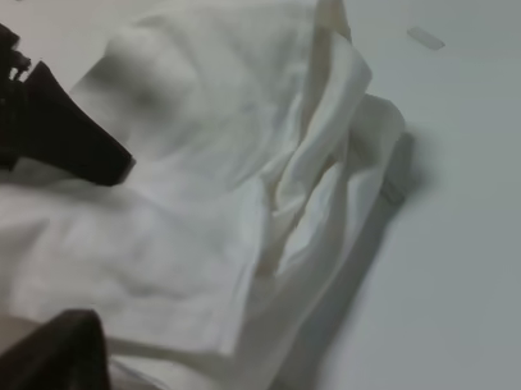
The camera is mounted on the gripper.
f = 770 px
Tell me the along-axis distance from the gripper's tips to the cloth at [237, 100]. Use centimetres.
28.7cm.
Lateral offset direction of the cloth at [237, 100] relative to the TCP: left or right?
Left.
